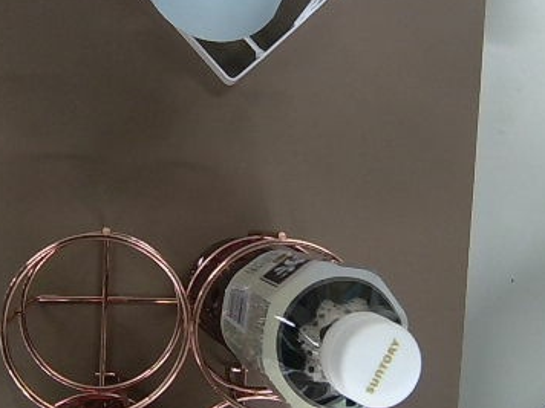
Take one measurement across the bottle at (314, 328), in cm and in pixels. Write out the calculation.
True size: about 5.9 cm
Endpoints: (291, 405), (335, 263)
Size in the image = sqrt((335 - 291)^2 + (405 - 263)^2) = 149 px
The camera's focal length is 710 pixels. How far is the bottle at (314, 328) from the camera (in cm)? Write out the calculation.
Depth = focal length * true size / size in the image = 710 * 5.9 / 149 = 28.1 cm
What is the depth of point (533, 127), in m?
0.575
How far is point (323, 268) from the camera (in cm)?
29.3
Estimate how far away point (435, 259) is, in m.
0.465
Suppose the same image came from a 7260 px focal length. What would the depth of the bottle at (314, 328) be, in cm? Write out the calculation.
Depth = focal length * true size / size in the image = 7260 * 5.9 / 149 = 287.5 cm
